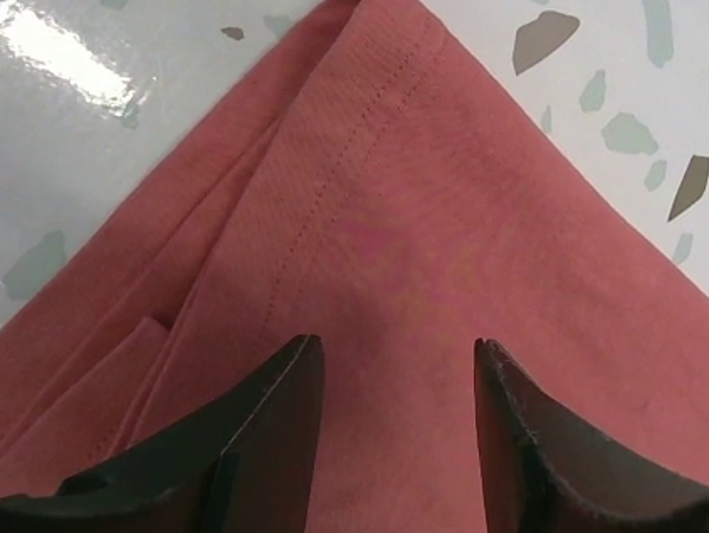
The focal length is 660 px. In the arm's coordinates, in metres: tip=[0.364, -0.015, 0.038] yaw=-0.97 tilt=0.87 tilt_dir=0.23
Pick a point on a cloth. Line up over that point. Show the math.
Cloth: at (367, 197)
Where the gripper would land: (364, 335)
Error right in the image ≈ 0.000 m
Error up in the image ≈ 0.035 m
Image right, in the arm's axes = (cos(yaw), sin(yaw)) = (cos(-0.97), sin(-0.97)) = (0.565, -0.825)
Image up, in the arm's axes = (-sin(yaw), cos(yaw)) = (0.825, 0.565)
Move = error right × image right + error up × image up = 0.000 × (0.565, -0.825) + 0.035 × (0.825, 0.565) = (0.029, 0.020) m
New position = tip + move = (0.364, -0.015) + (0.029, 0.020) = (0.393, 0.005) m
Distance to move = √(0.029² + 0.020²) = 0.035 m
Lined up before moving (within 0.02 m)? 0.035 ≥ 0.02, so no
